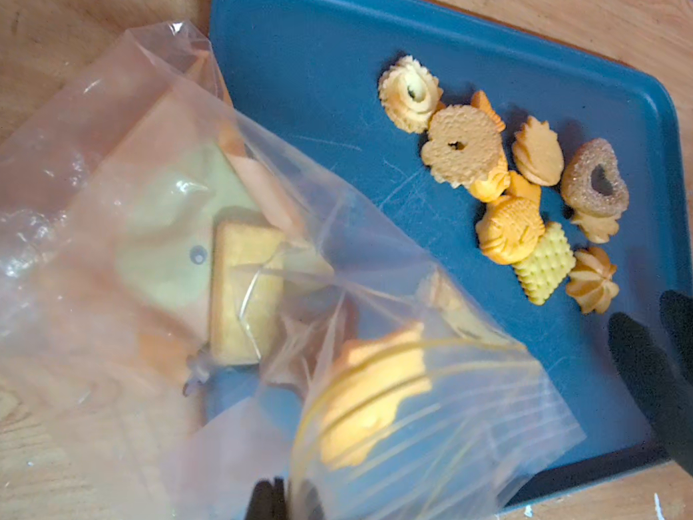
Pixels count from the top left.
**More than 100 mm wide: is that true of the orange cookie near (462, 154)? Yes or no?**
No

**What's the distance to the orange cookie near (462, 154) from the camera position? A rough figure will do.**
245 mm

